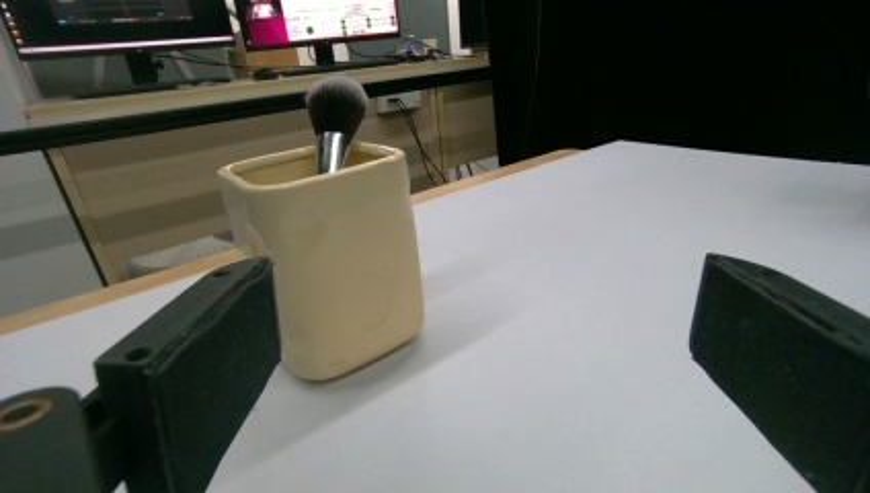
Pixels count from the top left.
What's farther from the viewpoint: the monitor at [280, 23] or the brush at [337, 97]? I think the monitor.
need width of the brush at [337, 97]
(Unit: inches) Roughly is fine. 1 in, roughly.
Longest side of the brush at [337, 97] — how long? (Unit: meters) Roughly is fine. 0.05 m, roughly.
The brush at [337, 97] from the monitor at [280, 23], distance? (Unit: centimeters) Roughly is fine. approx 171 cm
